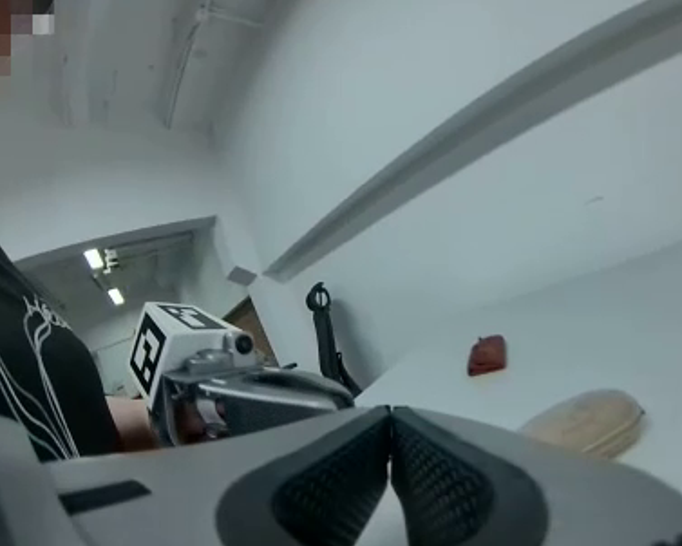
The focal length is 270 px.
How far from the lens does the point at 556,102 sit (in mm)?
655

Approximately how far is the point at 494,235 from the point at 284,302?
5.837ft

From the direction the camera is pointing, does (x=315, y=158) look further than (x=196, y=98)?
No

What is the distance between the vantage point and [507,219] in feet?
2.984

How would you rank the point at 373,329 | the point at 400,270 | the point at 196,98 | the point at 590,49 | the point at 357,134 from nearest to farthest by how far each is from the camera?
the point at 590,49 < the point at 357,134 < the point at 400,270 < the point at 373,329 < the point at 196,98

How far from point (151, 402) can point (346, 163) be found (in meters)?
1.243

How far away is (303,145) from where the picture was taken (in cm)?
146.0

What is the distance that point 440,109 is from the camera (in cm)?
84.9

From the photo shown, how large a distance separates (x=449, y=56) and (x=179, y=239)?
13.303 feet

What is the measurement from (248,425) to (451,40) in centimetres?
117.0

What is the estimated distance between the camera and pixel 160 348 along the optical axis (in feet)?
0.675

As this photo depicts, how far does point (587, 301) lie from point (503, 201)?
0.505m

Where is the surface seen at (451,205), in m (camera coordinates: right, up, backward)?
(0.463, 0.292, -1.075)

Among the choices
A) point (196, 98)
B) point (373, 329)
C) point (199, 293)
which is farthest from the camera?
point (199, 293)

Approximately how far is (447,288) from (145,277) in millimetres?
6183

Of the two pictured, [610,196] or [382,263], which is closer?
[610,196]

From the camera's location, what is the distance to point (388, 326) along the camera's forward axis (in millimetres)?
1559

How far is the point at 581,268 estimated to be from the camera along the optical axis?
73.9 centimetres

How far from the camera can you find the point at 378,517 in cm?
26.8

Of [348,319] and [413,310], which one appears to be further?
[348,319]

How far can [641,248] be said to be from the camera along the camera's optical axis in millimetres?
566

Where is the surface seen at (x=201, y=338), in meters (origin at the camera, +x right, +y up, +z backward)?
(-0.121, -0.056, -0.227)

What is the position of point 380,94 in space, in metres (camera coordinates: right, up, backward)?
(0.144, 0.750, -1.017)
